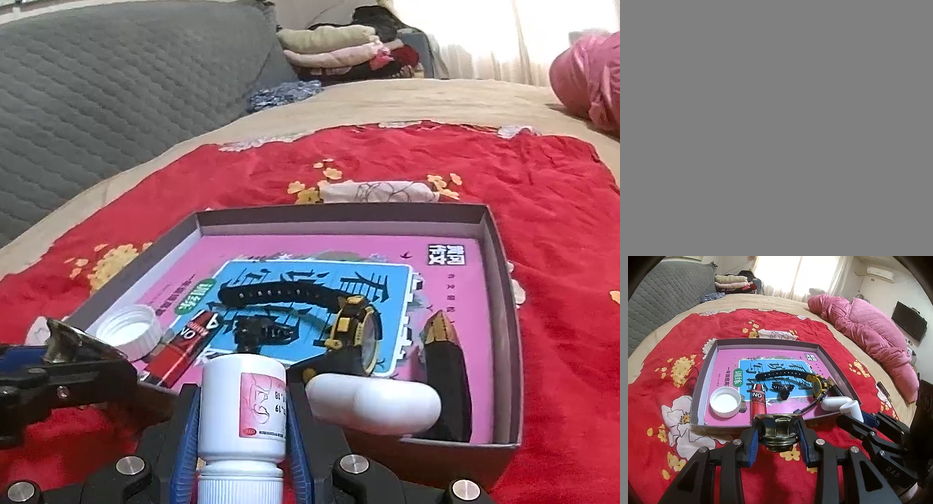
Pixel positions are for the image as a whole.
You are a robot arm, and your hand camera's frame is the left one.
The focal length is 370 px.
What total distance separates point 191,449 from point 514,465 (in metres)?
0.147

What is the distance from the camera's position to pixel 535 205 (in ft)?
1.130

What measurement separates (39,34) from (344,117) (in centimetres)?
85.6

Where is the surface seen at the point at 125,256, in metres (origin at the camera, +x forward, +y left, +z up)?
(0.393, 0.214, -0.002)

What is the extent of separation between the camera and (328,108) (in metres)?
1.095

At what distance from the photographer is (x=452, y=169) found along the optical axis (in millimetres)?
458

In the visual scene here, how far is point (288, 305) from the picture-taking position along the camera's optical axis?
264 mm

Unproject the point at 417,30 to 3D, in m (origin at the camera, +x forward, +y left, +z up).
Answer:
(2.277, -0.850, 1.632)

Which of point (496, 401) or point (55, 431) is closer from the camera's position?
point (496, 401)

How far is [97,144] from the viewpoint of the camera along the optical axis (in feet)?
2.722

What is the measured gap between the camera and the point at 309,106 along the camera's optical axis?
3.995 feet

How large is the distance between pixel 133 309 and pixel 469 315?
24.9 cm

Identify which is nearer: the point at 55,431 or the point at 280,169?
the point at 55,431

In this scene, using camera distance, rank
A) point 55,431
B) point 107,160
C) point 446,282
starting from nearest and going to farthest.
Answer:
1. point 55,431
2. point 446,282
3. point 107,160

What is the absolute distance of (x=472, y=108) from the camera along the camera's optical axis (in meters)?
0.892

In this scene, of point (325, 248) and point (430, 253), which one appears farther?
point (325, 248)

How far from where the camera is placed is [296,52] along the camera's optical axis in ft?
5.921

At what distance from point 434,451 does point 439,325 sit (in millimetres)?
79

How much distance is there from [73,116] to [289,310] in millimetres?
870

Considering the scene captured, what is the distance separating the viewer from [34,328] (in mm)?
263

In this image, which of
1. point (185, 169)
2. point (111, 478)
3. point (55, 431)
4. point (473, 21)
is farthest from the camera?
point (473, 21)

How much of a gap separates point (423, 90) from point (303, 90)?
0.522 meters

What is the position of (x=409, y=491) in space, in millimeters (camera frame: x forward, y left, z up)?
(70, -25, -54)
